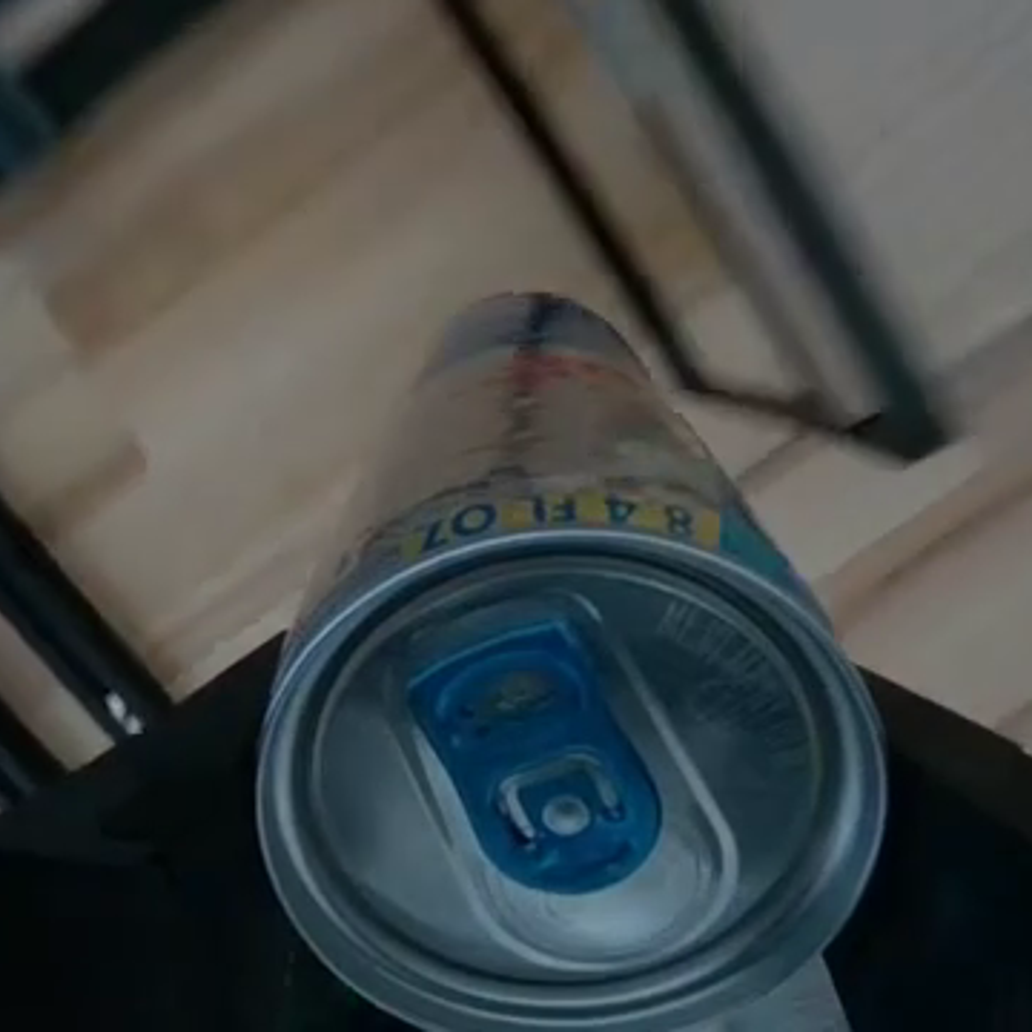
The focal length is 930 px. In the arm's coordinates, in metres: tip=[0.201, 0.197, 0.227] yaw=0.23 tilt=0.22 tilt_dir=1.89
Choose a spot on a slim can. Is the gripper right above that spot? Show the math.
Slim can: at (560, 729)
Where the gripper would land: (559, 687)
Gap right in the image ≈ -0.003 m
Gap up in the image ≈ 0.007 m (measured parallel to the ground, though from here the point appears below the landing spot)
Image right, in the arm's axes = (cos(yaw), sin(yaw)) = (cos(0.23), sin(0.23)) = (0.974, 0.228)
Image up, in the arm's axes = (-sin(yaw), cos(yaw)) = (-0.228, 0.974)
Move = gap right * image right + gap up * image up = -0.003 * (0.974, 0.228) + 0.007 * (-0.228, 0.974) = (-0.005, 0.006) m
Target = tip + move = (0.201, 0.197) + (-0.005, 0.006) = (0.196, 0.203) m
Distance to move = sqrt((-0.005)^2 + 0.006^2) = 0.008 m
Lined up (within 0.02 m)? 0.008 < 0.02, so yes
